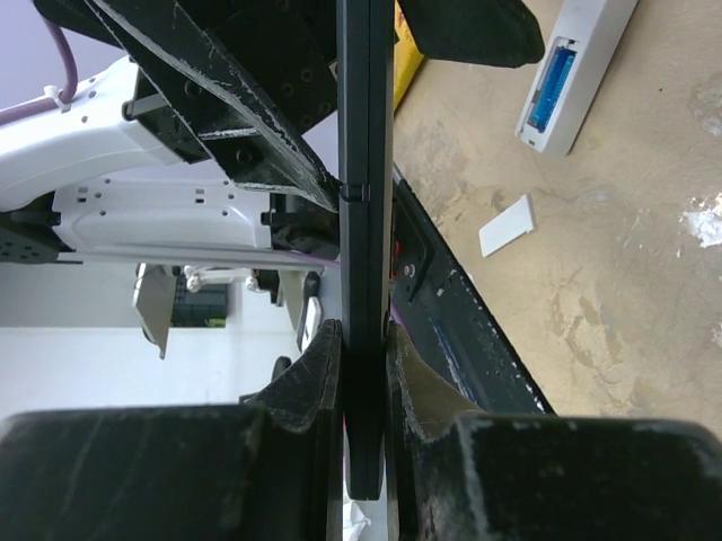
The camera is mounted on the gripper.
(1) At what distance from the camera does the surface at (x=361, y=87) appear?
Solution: Around 3.7in.
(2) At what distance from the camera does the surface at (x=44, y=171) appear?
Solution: Around 13.0in.
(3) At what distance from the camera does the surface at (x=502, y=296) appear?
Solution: Around 13.0in.
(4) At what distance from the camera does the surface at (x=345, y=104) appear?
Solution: Around 3.7in.
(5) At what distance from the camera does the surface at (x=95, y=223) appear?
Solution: Around 16.0in.
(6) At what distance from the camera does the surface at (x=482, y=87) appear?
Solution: Around 14.3in.
